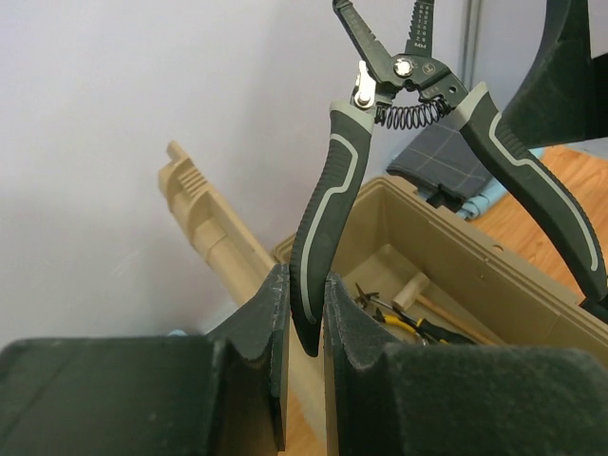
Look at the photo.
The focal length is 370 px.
Need to know the nearer one: point (362, 222) or point (518, 77). point (362, 222)
Need to know the nearer one: point (408, 435) or point (570, 83). point (408, 435)
Need to know the nearer one: point (266, 115) or point (521, 26). point (266, 115)
Estimate, in the real 3D scene, the distance from point (266, 115) to point (362, 222). A rough figure will do. roughly 24 centimeters
depth from camera for point (249, 240)
A rough figure will do. roughly 25 centimeters
Judging from the image, how far is point (249, 240) from point (408, 435)? A rough figure will do. roughly 23 centimeters
